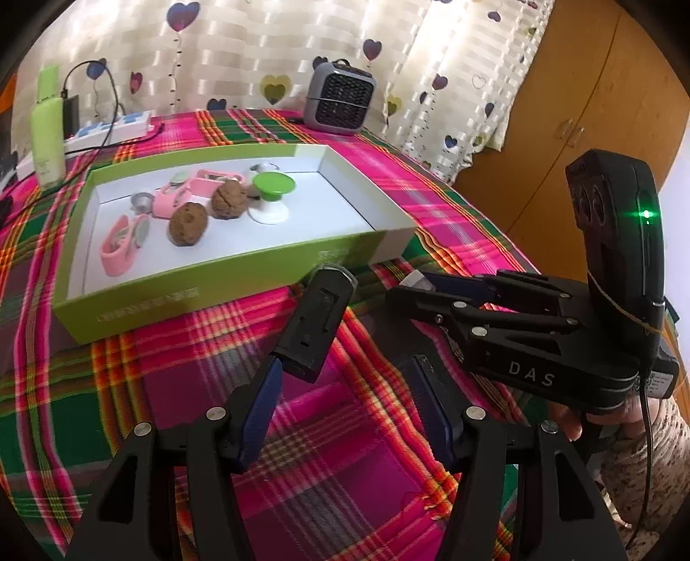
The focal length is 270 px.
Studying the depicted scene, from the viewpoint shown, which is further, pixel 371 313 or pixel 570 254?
pixel 570 254

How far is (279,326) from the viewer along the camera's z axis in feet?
0.473

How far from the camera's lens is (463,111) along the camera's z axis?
2.275ft

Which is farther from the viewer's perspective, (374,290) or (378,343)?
(374,290)

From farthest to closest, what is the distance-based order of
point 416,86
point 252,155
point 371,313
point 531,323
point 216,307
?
1. point 416,86
2. point 252,155
3. point 371,313
4. point 216,307
5. point 531,323

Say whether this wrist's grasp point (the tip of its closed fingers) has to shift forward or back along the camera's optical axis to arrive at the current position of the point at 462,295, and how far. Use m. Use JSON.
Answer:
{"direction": "forward", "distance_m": 0.035}

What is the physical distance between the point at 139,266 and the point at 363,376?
15.6 cm

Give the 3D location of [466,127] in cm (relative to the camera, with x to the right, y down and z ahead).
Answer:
(42.5, -58.1, 73.1)

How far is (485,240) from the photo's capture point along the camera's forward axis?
0.313m

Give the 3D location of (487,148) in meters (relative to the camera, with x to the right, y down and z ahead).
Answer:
(0.564, -0.576, 0.830)

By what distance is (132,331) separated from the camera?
10.8cm

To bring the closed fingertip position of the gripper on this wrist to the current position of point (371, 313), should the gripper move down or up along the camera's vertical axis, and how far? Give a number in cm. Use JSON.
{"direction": "up", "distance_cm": 2.2}

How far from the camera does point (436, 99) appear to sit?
69.8 centimetres

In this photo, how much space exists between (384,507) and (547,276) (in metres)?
0.178

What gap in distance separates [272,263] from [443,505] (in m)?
0.162

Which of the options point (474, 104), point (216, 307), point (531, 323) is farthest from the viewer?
point (474, 104)

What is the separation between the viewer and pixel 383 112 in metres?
0.564

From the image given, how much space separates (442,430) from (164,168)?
258 mm

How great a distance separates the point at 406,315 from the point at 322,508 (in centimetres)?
11.3

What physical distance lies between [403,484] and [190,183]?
255 millimetres

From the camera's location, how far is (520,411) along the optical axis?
6.05 inches

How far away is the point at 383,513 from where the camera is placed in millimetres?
93

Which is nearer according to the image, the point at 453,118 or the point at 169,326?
the point at 169,326

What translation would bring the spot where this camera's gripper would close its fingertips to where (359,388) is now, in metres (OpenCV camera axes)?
(0.008, 0.016, 0.004)

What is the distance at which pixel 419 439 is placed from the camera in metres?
0.124

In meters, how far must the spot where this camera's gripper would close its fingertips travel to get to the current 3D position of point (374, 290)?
0.069

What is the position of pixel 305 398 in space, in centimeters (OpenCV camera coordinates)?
(-2.0, 5.2, 12.3)
